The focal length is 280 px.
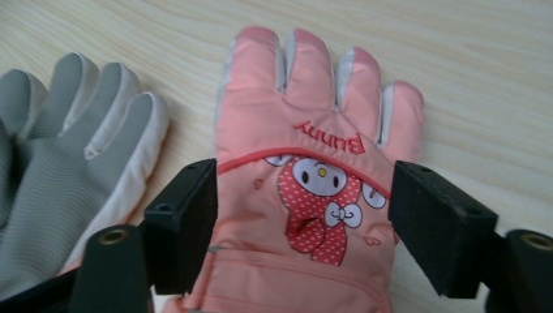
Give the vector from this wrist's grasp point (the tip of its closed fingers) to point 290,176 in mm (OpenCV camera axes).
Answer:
(-3, 3, 14)

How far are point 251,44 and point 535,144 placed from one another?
0.161 m

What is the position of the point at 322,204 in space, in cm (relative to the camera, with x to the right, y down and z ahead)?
(2.1, 2.1, 12.6)

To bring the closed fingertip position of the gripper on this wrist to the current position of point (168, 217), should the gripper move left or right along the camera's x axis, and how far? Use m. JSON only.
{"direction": "left", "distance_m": 0.033}

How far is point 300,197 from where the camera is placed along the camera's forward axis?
124mm

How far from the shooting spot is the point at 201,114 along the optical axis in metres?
0.194

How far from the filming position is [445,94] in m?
0.173

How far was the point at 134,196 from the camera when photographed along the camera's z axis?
0.169m

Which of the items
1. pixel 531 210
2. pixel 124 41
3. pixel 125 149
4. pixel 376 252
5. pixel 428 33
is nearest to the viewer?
pixel 376 252

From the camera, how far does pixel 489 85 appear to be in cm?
17.0

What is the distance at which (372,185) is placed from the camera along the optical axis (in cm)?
11.9

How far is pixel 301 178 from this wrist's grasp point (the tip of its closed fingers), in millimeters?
15

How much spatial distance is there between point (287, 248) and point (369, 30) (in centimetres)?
16.6

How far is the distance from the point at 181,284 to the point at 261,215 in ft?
0.158

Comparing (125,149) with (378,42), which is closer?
(125,149)

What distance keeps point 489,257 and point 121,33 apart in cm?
28.2

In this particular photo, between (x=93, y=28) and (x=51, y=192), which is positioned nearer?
(x=51, y=192)

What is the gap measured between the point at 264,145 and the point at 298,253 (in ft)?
0.159

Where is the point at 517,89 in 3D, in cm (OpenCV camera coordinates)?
(14.3, -4.0, 16.7)

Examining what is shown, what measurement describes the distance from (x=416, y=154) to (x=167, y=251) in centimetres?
13.2

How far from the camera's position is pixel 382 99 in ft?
0.533

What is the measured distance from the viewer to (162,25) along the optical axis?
0.236m

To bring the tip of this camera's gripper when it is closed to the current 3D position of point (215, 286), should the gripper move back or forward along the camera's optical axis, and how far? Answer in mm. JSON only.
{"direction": "back", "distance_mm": 20}

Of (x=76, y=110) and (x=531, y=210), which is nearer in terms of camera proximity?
(x=531, y=210)

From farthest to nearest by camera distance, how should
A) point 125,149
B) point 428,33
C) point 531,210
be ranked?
1. point 428,33
2. point 125,149
3. point 531,210

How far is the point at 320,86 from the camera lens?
0.148m

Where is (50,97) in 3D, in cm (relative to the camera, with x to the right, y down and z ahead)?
(-15.6, -4.1, 19.4)
